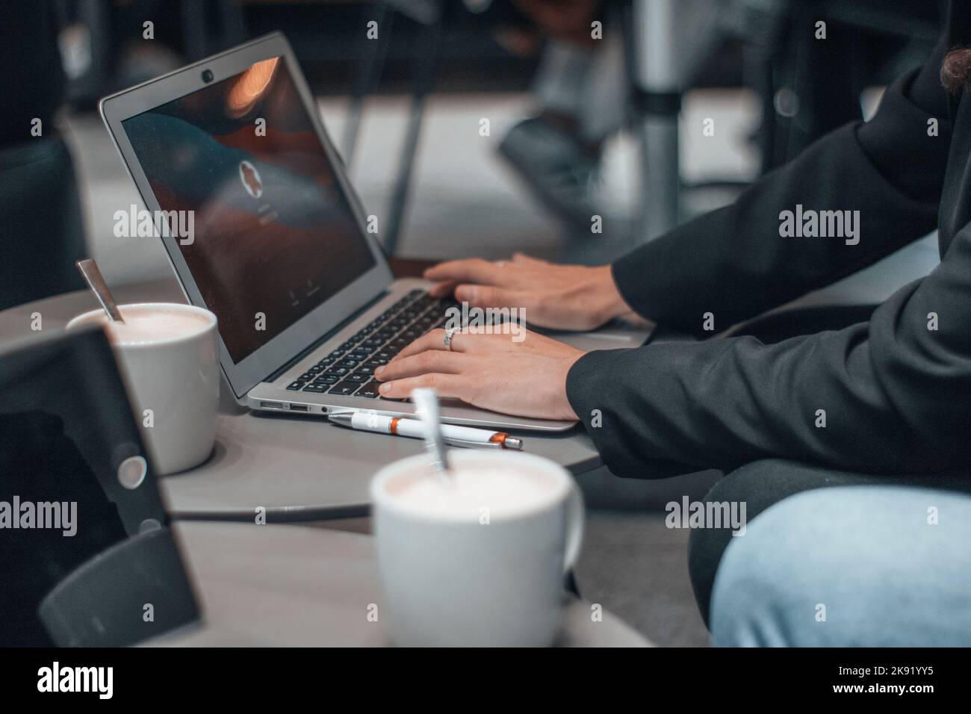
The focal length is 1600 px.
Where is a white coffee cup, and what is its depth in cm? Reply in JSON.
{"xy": [476, 549], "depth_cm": 78.9}
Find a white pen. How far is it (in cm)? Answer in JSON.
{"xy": [418, 429], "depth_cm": 101.7}
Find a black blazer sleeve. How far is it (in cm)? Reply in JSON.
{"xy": [814, 180], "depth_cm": 122.9}
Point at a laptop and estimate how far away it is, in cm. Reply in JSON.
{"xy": [278, 239], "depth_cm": 118.0}
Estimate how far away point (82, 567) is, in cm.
83.8
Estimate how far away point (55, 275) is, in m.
1.60
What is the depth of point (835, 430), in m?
0.97
